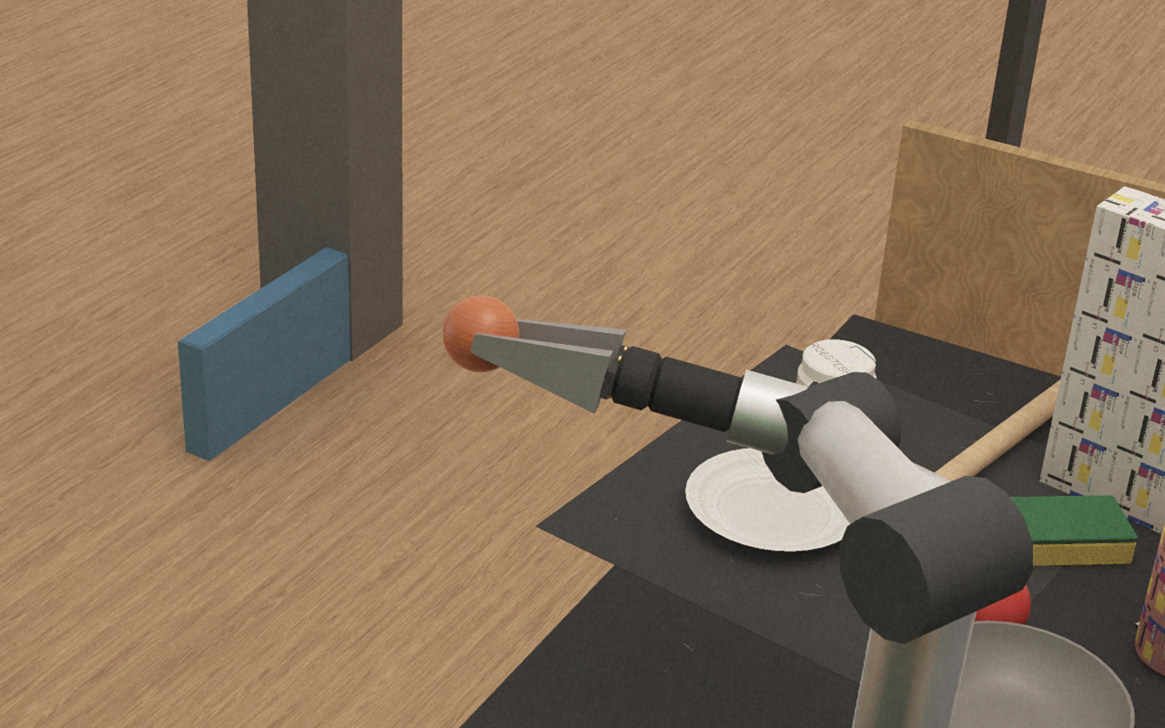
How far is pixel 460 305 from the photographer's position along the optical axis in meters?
1.38

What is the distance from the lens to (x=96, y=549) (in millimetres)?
3012

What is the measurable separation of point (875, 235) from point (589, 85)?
99.7 cm

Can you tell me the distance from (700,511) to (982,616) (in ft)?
0.91

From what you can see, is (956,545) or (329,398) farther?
(329,398)

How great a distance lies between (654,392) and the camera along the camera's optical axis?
136.0 cm

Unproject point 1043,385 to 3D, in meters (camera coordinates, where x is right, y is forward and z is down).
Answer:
(0.476, 1.938, 0.022)

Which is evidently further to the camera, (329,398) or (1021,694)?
(329,398)

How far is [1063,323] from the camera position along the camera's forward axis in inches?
80.68

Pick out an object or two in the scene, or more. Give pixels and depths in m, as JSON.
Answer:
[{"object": "ball", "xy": [473, 323], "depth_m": 1.364}, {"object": "sponge", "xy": [1078, 530], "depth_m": 1.665}]

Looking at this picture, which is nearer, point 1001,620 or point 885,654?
point 885,654

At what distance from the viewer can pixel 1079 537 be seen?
165.5 centimetres

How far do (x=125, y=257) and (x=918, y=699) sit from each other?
3.06 metres

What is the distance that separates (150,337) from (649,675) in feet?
7.47

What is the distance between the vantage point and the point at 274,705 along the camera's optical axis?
2.71m

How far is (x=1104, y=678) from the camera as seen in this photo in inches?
58.40

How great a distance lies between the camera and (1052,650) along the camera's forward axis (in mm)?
1516

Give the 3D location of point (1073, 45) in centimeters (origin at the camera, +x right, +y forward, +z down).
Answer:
(135.6, 517.7, -88.1)
